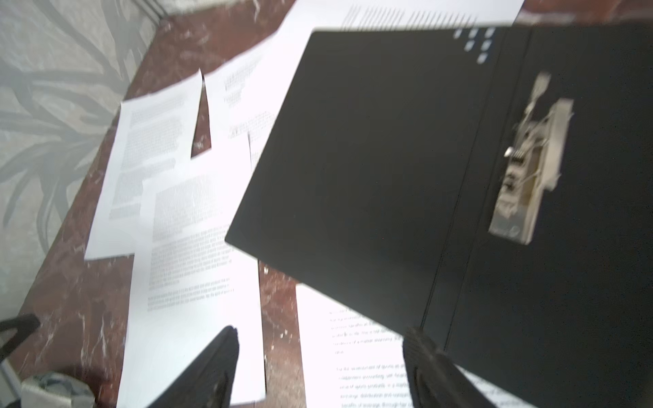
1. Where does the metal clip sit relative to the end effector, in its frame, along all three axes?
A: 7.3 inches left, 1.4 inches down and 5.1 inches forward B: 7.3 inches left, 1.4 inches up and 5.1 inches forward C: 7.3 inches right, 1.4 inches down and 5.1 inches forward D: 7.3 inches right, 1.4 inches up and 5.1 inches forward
D
